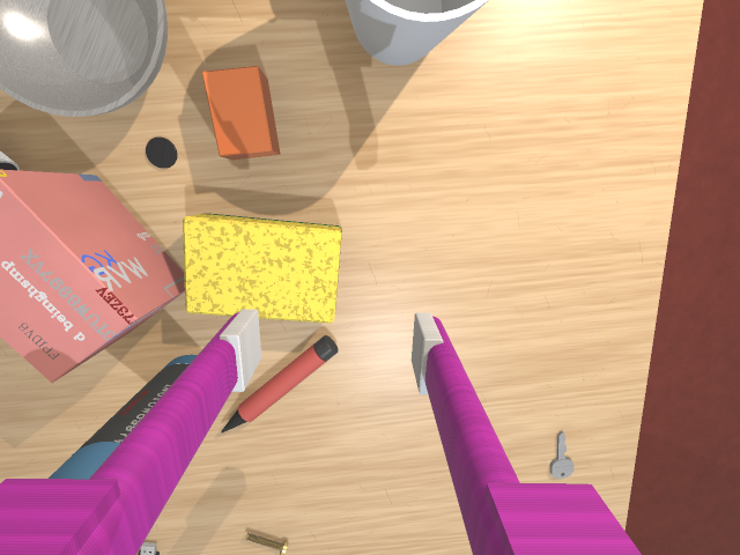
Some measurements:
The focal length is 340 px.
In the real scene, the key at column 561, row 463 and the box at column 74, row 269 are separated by 411 millimetres, point to point.
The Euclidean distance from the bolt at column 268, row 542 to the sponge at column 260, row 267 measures 276 millimetres.
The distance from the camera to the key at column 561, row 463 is 326 millimetres.
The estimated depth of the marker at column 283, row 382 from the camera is 274 millimetres.
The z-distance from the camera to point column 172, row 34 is 226 millimetres.
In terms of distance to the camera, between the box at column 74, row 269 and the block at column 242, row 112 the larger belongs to the block.
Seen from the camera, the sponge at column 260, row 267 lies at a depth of 233 millimetres.
